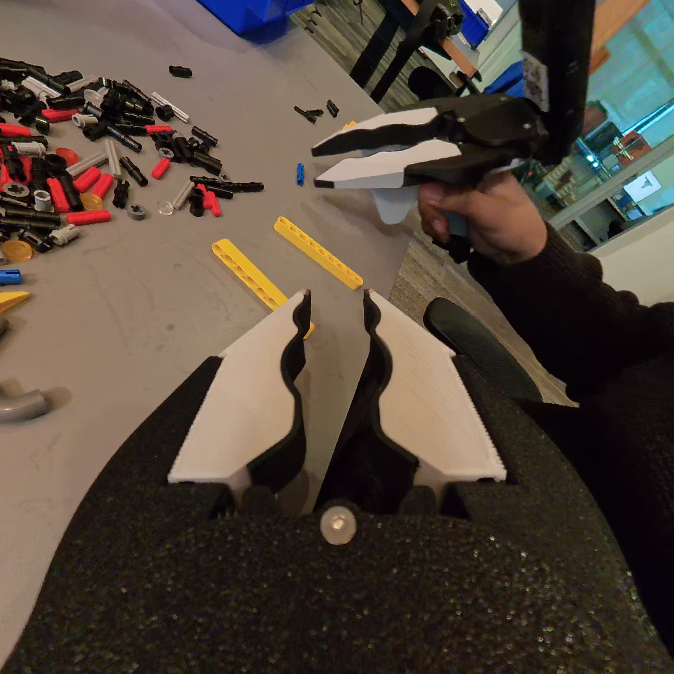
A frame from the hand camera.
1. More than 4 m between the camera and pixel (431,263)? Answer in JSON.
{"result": false}
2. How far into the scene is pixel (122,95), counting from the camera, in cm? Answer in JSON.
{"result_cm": 17.8}
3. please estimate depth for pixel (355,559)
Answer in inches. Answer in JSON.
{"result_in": 2.0}
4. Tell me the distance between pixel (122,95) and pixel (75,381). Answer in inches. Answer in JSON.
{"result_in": 6.8}
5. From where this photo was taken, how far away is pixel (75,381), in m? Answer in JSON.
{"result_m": 0.114}
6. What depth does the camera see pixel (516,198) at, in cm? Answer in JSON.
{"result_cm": 23.9}
